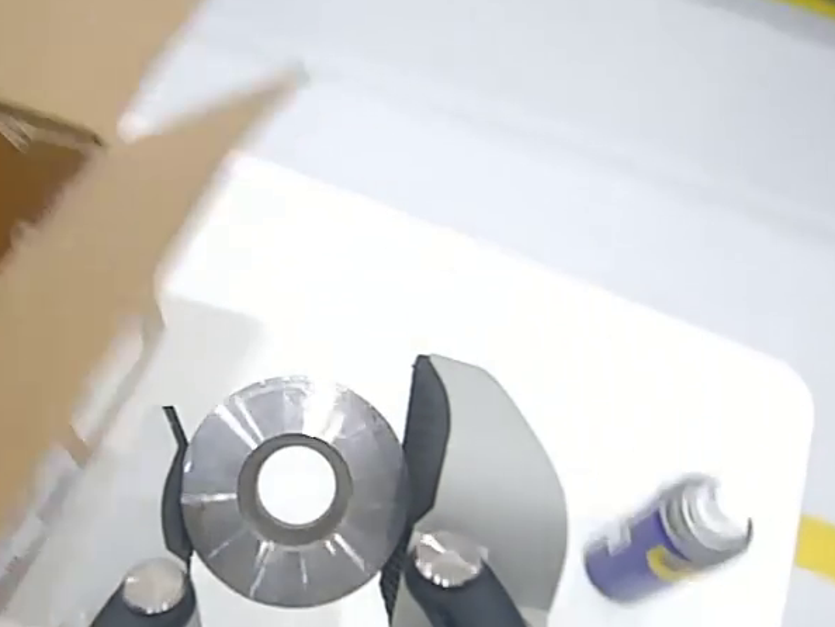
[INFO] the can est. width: 4 centimeters.
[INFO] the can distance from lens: 30 centimeters.
